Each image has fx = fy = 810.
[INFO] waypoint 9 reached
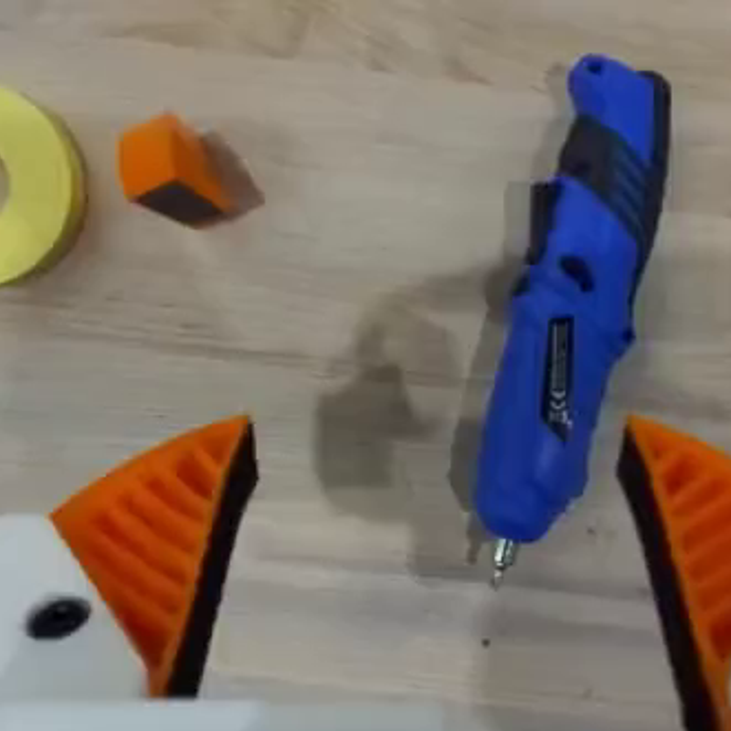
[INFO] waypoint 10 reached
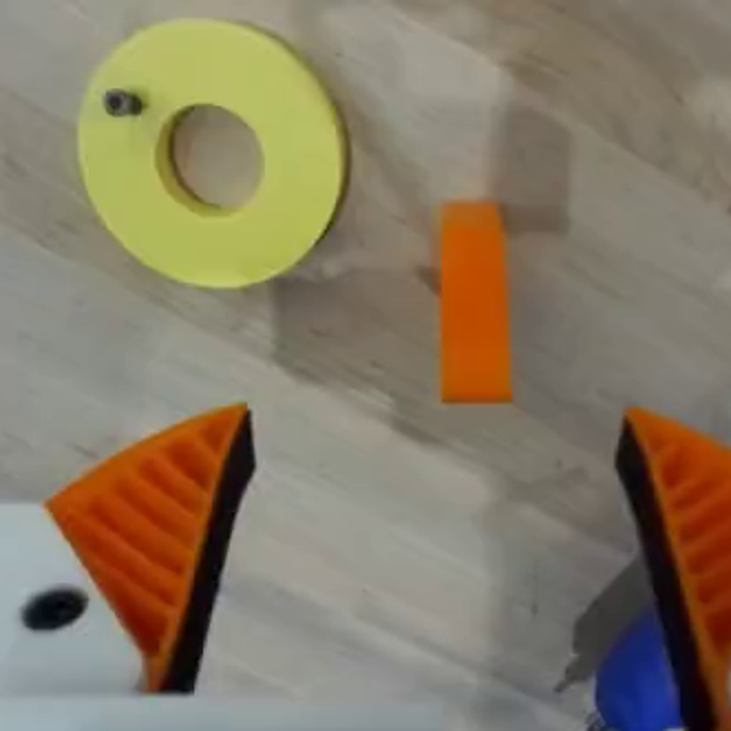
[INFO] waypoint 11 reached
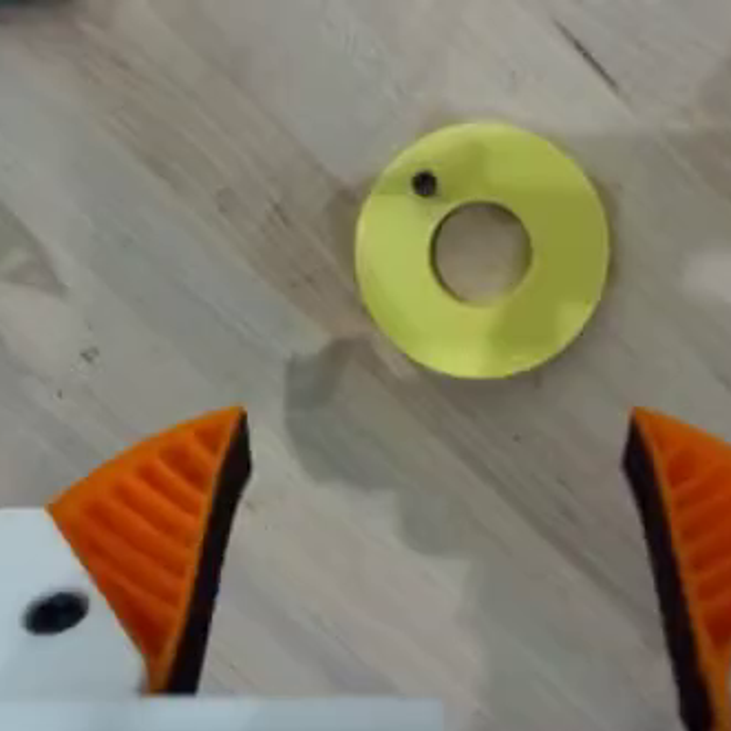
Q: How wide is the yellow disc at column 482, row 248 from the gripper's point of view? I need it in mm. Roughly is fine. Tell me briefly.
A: The true width of the yellow disc at column 482, row 248 is 88 millimetres.
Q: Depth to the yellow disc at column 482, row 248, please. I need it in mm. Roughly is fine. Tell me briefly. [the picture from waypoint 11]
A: The distance from the camera to the yellow disc at column 482, row 248 is 295 millimetres.
